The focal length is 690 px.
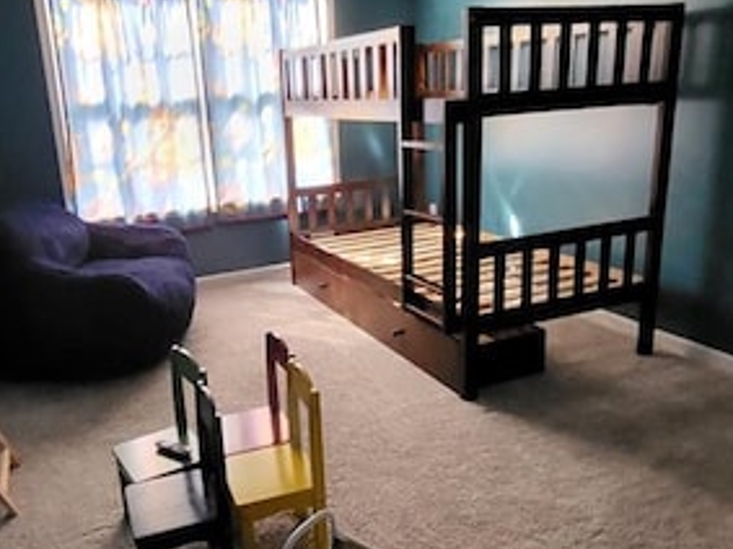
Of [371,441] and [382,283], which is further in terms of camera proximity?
[382,283]

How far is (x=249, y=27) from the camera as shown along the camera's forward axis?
4.07m

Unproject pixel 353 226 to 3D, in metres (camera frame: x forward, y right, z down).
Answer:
(4.22, -0.10, -0.29)

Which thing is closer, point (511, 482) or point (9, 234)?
point (511, 482)

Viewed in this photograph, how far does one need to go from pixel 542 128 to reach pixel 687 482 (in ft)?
6.74

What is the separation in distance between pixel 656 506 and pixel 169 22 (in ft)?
11.1

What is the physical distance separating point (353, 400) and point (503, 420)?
59 centimetres

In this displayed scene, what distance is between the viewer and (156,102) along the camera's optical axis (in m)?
3.94

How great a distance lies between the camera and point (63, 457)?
7.80 ft

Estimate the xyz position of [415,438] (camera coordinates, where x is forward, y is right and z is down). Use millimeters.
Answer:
(2501, 163, 584)

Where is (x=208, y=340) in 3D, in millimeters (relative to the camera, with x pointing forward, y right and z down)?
(3452, -816, 336)

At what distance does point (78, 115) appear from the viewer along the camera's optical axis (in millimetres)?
3807

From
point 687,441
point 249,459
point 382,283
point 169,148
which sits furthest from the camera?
point 169,148

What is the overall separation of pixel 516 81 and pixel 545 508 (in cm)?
213

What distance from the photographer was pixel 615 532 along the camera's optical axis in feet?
6.59

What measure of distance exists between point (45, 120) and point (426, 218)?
7.67 ft

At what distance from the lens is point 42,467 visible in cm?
231

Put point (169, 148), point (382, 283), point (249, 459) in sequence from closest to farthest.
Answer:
point (249, 459) < point (382, 283) < point (169, 148)

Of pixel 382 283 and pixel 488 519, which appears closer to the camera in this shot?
pixel 488 519

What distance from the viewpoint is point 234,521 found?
1887 millimetres

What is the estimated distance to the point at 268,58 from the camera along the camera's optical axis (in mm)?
4152

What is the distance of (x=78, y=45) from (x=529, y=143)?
256 centimetres

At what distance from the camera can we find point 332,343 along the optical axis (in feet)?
11.2
